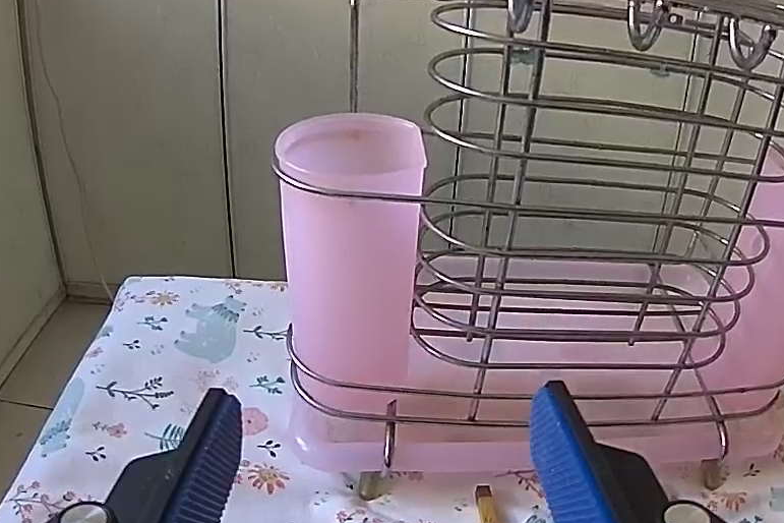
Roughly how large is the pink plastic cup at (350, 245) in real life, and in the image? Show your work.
Actual size ≈ 13.3 cm
Edge pixels: (350, 114), (350, 410)
Size in the image = 410 − 114 = 296 px
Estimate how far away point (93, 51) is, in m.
0.943
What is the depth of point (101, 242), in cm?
111.9
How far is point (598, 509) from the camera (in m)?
0.078
